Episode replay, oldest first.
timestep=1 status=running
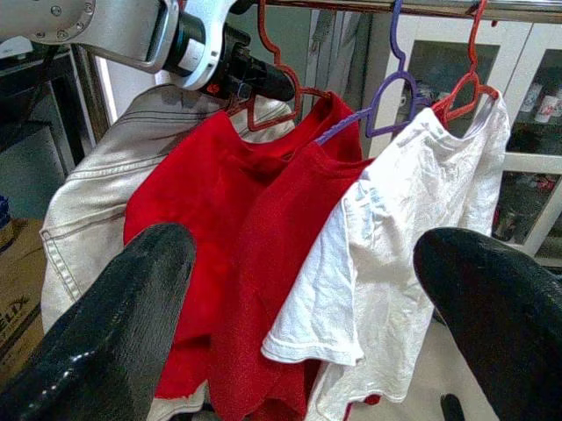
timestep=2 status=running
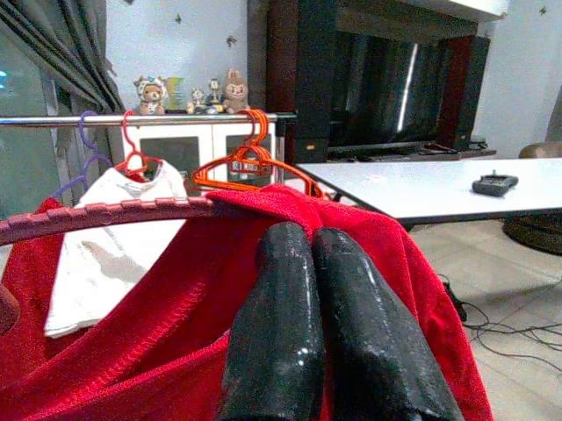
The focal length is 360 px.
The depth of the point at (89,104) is 139.7 cm.
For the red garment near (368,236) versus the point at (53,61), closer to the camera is the red garment near (368,236).
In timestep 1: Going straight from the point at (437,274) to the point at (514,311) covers 2.8 cm.
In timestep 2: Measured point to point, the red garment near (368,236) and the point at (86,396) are 11.4 cm apart.
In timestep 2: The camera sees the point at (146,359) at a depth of 12.5 cm.
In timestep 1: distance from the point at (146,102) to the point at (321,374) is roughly 34.1 cm
